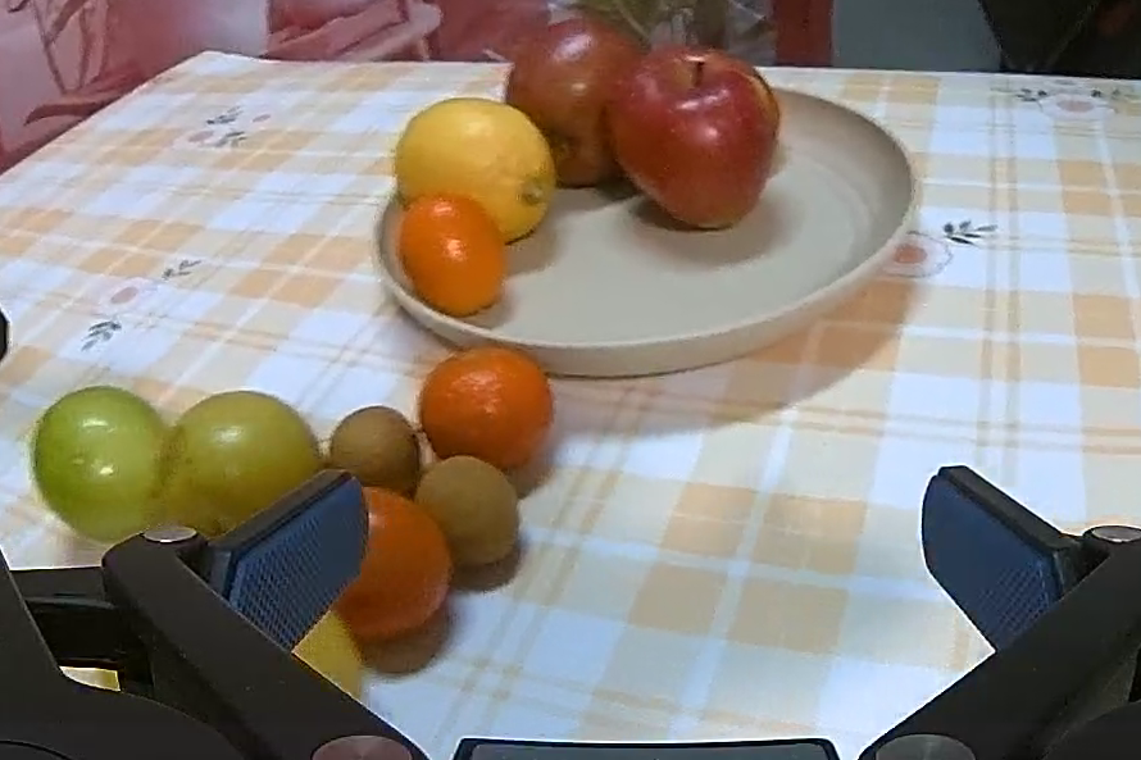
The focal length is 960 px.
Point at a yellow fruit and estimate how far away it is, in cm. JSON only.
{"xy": [472, 149], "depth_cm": 33.2}
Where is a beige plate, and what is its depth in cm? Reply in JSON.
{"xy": [608, 292], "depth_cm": 32.6}
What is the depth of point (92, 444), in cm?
22.7
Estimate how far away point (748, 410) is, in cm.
27.1
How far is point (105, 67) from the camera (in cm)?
67.0
